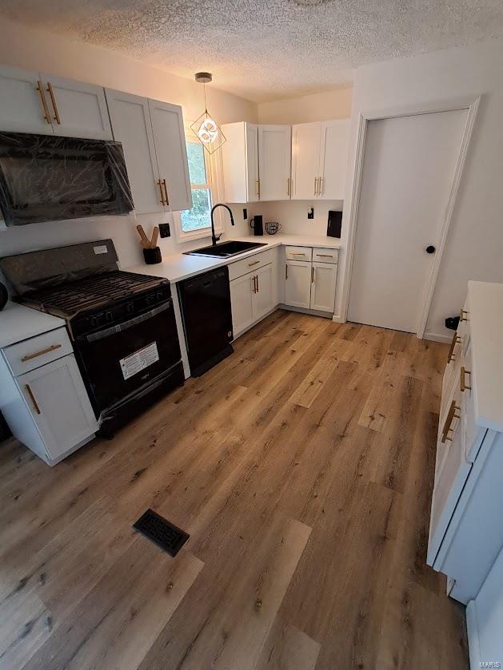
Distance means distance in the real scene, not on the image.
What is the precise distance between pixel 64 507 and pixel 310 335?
2.61 m

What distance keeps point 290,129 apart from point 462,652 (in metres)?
4.24

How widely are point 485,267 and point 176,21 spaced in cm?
304

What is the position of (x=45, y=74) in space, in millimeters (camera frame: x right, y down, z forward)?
(-1170, -1484, 1747)

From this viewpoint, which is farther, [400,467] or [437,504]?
[400,467]

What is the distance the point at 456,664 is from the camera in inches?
42.7

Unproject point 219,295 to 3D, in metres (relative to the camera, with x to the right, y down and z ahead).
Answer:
(-0.30, -0.37, 2.86)

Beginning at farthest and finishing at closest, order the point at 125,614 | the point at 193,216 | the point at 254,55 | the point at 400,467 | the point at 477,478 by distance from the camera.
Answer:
the point at 193,216
the point at 254,55
the point at 400,467
the point at 125,614
the point at 477,478

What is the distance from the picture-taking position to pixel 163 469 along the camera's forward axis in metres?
1.88

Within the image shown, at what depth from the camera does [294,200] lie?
389 cm

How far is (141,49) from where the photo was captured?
2.24 m

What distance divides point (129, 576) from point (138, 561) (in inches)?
2.6

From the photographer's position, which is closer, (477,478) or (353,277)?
(477,478)

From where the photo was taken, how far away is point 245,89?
331 centimetres

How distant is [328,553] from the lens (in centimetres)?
142

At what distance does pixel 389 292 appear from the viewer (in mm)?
3379

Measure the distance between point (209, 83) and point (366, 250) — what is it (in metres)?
2.31

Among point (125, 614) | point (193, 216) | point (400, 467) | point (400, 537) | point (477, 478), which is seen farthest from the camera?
point (193, 216)

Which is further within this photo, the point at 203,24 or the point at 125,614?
the point at 203,24

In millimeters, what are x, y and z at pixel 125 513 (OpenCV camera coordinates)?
(-668, 949, 1634)

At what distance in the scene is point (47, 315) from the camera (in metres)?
1.79

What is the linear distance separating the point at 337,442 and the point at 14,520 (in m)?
1.88

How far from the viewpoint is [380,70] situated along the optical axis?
266 cm
